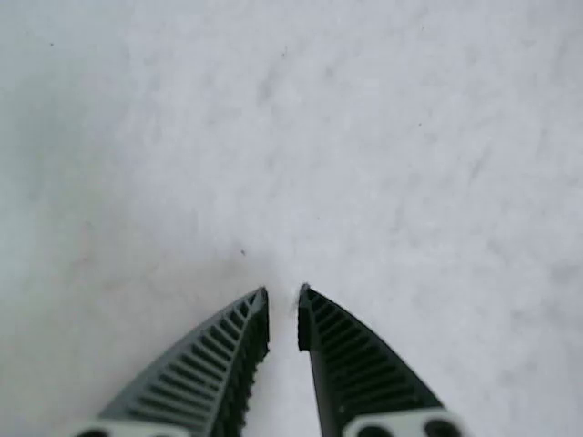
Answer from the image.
depth to point (298, 394) (cm) = 13
depth to point (498, 259) (cm) = 14
depth to point (38, 267) (cm) = 15
depth to point (512, 189) (cm) = 15
depth to point (250, 252) (cm) = 15
